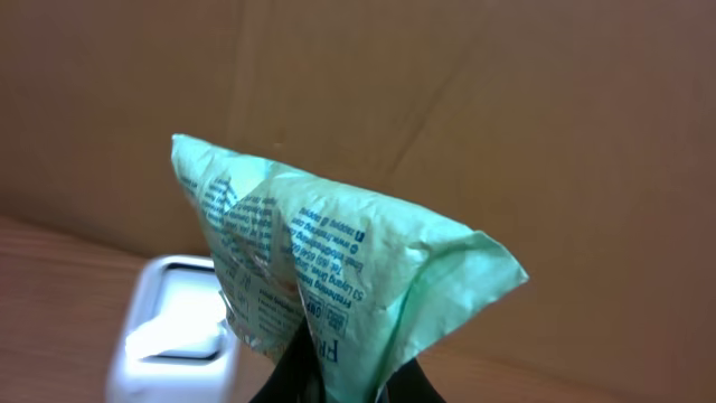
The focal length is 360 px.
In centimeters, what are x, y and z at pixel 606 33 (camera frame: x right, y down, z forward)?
(15.7, -10.4, 22.4)

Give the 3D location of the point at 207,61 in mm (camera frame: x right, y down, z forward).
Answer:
(-109, -103, 267)

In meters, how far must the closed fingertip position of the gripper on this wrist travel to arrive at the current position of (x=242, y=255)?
0.036

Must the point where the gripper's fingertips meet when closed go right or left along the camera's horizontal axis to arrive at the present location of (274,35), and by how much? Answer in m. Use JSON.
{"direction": "left", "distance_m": 0.055}

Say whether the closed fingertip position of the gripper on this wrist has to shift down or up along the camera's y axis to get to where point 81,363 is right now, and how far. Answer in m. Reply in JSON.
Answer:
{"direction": "down", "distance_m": 0.119}

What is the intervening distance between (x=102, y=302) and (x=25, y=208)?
15.8cm

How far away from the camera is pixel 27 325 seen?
0.345m

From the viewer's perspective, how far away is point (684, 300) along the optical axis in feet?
1.294

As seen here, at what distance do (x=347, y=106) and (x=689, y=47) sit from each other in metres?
0.222

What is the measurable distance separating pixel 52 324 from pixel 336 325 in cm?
41.7

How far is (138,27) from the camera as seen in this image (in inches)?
10.08

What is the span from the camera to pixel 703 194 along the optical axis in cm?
29.7

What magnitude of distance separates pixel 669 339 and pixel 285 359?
57.7 centimetres

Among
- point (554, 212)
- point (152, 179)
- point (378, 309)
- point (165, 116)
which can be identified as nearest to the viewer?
point (378, 309)

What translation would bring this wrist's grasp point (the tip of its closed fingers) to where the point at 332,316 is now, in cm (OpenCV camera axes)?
(-0.4, -1.2, -2.3)

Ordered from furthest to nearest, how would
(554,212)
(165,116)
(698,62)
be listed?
(554,212) > (165,116) > (698,62)

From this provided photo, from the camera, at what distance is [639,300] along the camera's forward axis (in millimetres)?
403

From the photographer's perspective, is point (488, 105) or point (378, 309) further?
point (488, 105)

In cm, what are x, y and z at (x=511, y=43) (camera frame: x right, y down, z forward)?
(10.2, -10.2, 23.4)

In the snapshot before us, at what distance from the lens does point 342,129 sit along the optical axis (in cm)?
29.4

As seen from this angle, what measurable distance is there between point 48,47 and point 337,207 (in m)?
0.328

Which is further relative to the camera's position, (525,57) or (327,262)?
(525,57)

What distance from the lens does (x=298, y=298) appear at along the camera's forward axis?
86mm

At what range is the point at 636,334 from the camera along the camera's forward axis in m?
0.450

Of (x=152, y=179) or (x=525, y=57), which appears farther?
(x=152, y=179)

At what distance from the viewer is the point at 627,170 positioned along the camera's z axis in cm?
29.0

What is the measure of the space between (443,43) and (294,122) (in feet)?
0.420
